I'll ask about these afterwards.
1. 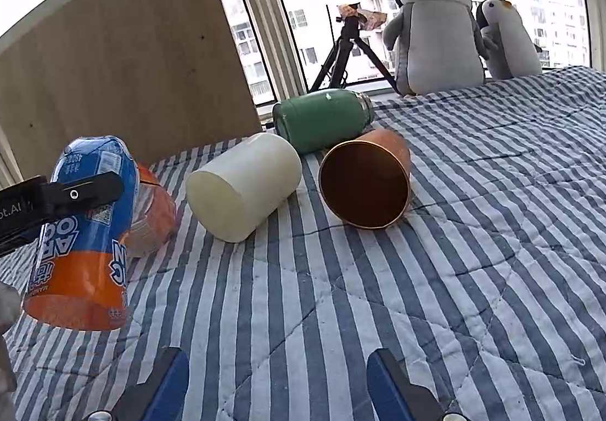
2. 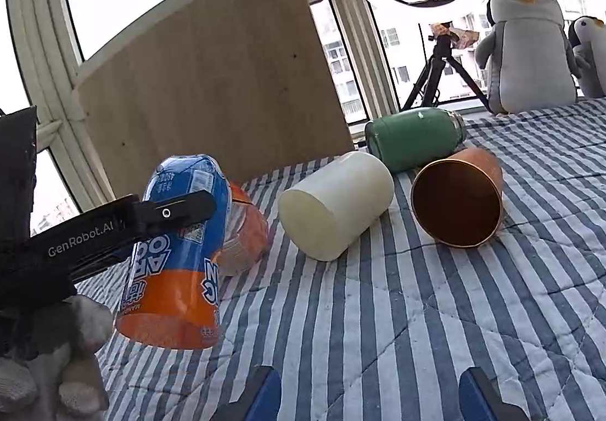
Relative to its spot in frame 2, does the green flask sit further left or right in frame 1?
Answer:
left
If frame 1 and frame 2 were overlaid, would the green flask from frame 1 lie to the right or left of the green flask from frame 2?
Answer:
left
